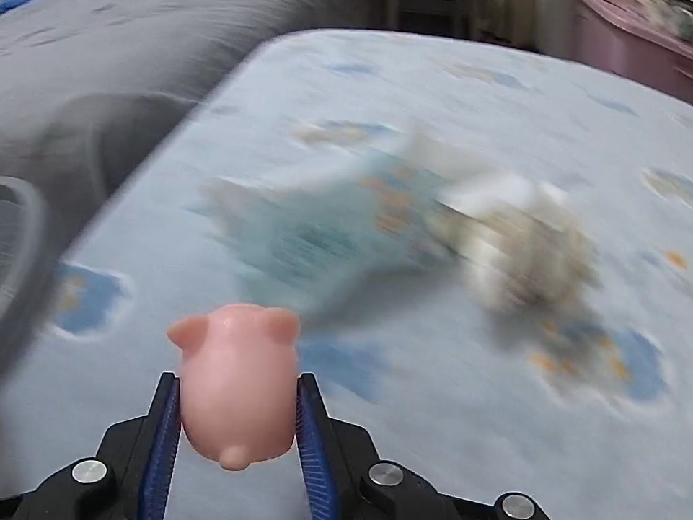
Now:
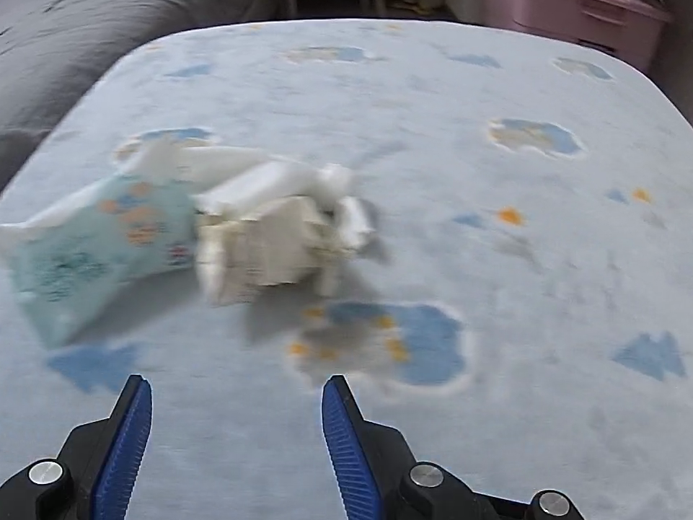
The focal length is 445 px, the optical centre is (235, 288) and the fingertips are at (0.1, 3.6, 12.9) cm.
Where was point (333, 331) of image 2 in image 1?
[568, 346]
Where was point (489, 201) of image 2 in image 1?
[658, 242]
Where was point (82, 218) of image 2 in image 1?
[339, 190]
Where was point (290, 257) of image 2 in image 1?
[561, 269]
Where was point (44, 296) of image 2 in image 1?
[276, 273]
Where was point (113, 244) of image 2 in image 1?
[364, 226]
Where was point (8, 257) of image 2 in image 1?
[232, 218]
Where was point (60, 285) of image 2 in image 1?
[301, 262]
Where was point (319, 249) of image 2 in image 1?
[572, 267]
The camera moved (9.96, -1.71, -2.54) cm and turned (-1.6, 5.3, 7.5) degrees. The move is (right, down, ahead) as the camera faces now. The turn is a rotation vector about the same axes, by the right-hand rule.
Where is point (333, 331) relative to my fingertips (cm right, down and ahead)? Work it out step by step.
Match in image 1: (568, 346)
Lens distortion: too large to triangulate
Depth by eye: about 20.8 cm
Right of the camera = (x - centre x) * depth / focal length = (333 - 235) * 20.8 / 445 = 4.6 cm
Down from the camera = (y - centre y) * depth / focal length = (331 - 288) * 20.8 / 445 = 2.0 cm
From the fingertips = (right, down, depth) - fingertips = (4.6, 2.0, 20.8) - (0.1, 3.6, 12.9) = (4.5, -1.6, 7.9) cm
Would closing now pinch that exact spot? no
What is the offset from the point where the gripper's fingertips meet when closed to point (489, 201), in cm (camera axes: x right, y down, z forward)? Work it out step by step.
Match in image 1: (658, 242)
Lens distortion: too large to triangulate
Depth by eye: about 24.1 cm
Right of the camera: about 15.8 cm
Down from the camera: about -5.4 cm
From the fingertips = (right, down, depth) - fingertips = (15.8, -5.4, 24.1) - (0.1, 3.6, 12.9) = (15.7, -9.0, 11.2) cm
Would closing now pinch that exact spot? no
